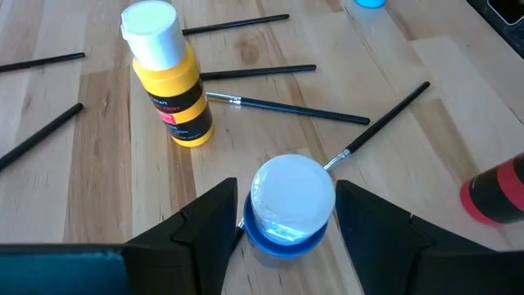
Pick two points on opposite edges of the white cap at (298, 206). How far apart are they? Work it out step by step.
Physical size: about 2.6 cm
Opposite edges: (260, 168), (320, 228)
Apparent size = sqrt((320 - 260)^2 + (228 - 168)^2) = 85 px
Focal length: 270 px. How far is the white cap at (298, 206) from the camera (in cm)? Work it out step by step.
Distance from the camera = focal length * physical size / apparent size = 270 * 2.6 / 85 = 8.3 cm
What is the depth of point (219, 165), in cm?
19.4
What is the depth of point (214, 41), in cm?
25.5
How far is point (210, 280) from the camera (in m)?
0.07
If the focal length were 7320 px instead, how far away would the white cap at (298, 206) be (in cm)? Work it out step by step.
Distance from the camera = focal length * physical size / apparent size = 7320 * 2.6 / 85 = 223.9 cm
